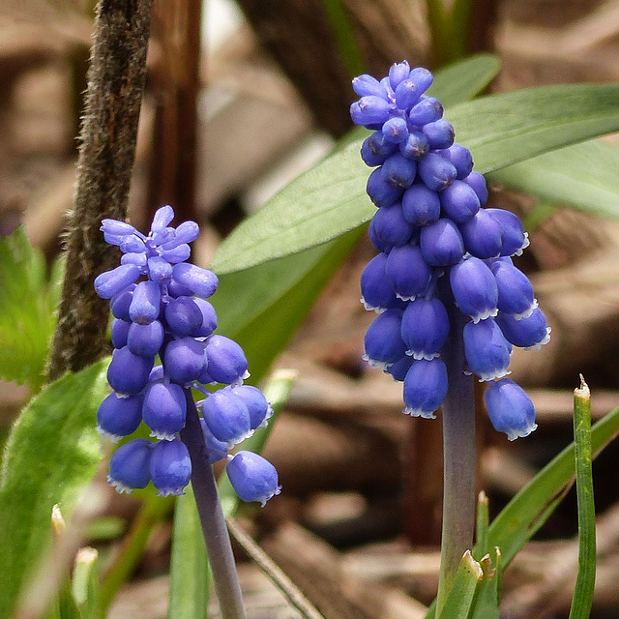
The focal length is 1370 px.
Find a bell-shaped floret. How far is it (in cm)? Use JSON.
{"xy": [474, 288], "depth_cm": 11.3}
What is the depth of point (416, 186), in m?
0.116
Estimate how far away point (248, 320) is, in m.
0.176
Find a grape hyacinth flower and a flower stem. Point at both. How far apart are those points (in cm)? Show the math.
Grape hyacinth flower: at (443, 285), depth ~ 12.0 cm
Flower stem: at (456, 458), depth ~ 12.2 cm
Gap in the image plane ~ 1.5 cm
Depth gap = 12.2 - 12.0 = 0.2 cm
Distance = sqrt(gap in the image plane**2 + depth gap**2) = sqrt(1.5**2 + 0.2**2) = 1.5 cm
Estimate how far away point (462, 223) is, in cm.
11.6
